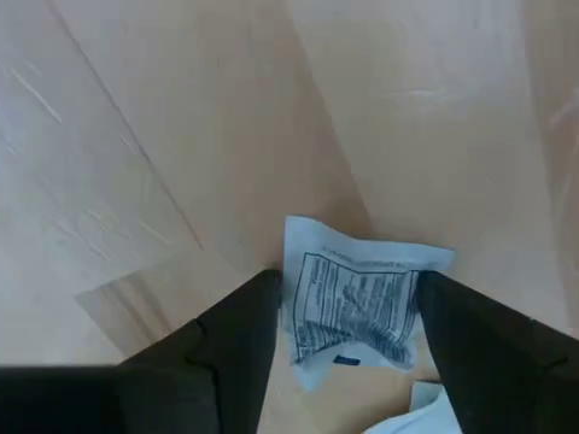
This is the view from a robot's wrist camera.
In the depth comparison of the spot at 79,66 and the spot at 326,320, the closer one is the spot at 79,66.
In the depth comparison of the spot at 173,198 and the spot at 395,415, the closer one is the spot at 173,198.
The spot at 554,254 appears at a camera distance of 9.6 cm.
